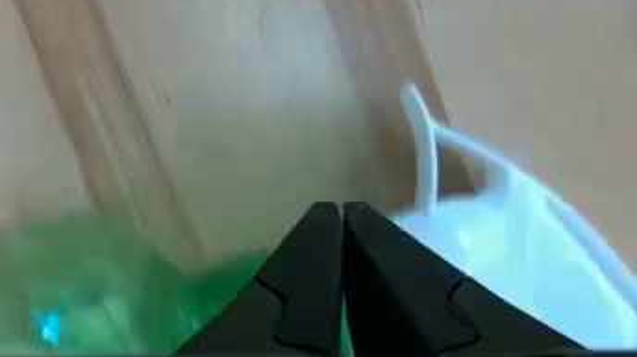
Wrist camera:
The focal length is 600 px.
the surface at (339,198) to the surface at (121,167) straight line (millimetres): 61
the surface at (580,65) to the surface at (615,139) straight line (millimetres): 19
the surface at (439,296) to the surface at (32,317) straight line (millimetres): 143
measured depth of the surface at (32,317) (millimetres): 173
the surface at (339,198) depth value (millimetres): 155
